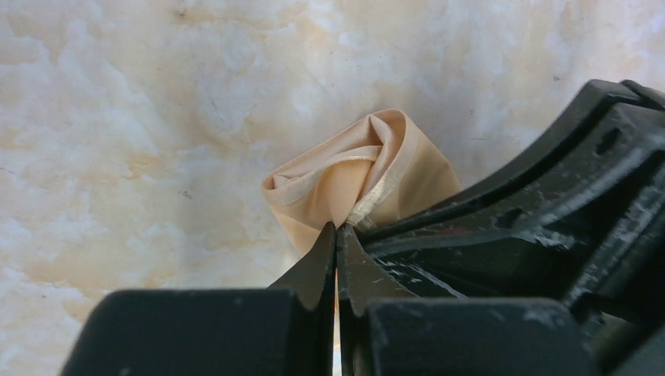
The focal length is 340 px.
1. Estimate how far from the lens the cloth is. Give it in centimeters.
14.4 cm.
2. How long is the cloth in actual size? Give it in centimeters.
7.8 cm.
